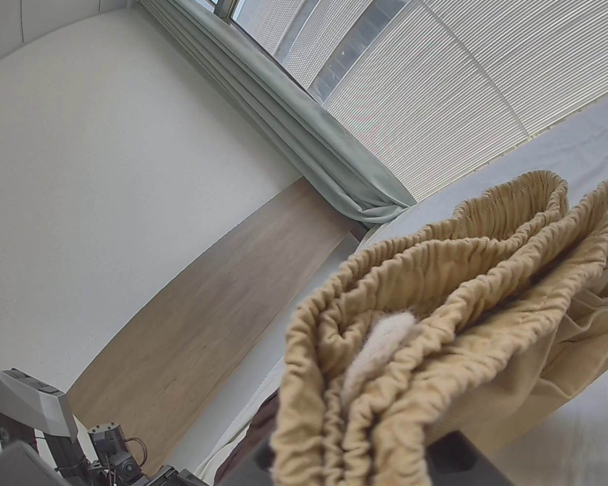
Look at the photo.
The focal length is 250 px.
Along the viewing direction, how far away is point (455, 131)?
About 893mm from the camera.

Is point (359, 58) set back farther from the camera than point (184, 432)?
yes

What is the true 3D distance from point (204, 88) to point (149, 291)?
Best guess: 1170mm.

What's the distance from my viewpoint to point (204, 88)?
Its depth is about 1347mm.

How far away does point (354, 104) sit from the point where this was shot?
Its depth is about 1098mm.

